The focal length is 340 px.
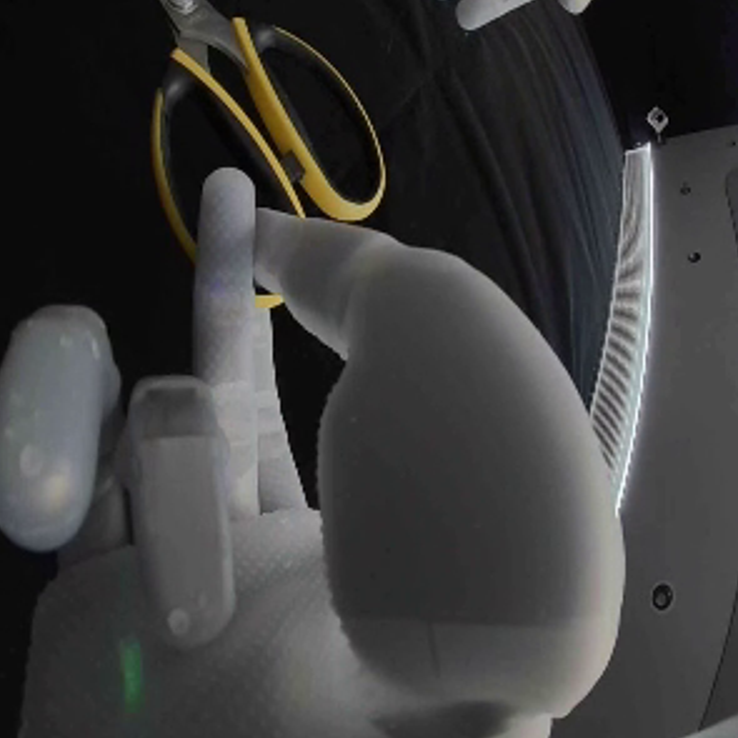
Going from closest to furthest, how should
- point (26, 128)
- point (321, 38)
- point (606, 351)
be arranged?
point (26, 128)
point (321, 38)
point (606, 351)

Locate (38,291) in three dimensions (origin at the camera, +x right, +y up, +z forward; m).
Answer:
(-0.367, 0.067, 0.255)

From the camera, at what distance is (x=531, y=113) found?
2.968 ft

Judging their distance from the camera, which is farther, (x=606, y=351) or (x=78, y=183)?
(x=606, y=351)

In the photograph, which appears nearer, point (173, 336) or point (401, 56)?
point (173, 336)

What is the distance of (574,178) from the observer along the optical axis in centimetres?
115.6

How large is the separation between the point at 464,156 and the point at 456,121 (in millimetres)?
65

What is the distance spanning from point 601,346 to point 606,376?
5.53 inches

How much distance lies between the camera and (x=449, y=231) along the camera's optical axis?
0.672 metres

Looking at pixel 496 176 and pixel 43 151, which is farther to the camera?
pixel 496 176

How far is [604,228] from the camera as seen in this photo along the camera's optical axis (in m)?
1.464

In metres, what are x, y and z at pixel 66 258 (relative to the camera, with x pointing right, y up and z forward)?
(-0.339, 0.098, 0.271)

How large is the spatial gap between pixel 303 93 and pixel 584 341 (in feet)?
4.391

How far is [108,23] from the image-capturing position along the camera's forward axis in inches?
9.74

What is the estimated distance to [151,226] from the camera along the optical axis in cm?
33.1

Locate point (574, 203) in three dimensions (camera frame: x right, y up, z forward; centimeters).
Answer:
(82.4, 49.7, 115.4)

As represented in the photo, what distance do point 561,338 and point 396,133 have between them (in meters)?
0.879

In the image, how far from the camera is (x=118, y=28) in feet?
0.845

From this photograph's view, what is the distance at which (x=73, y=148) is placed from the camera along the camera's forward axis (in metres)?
0.256

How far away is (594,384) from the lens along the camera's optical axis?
55.89 inches

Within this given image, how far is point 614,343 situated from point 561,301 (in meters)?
0.627

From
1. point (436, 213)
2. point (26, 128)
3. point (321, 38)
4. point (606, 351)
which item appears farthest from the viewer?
point (606, 351)

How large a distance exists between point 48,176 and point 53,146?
3.0 centimetres
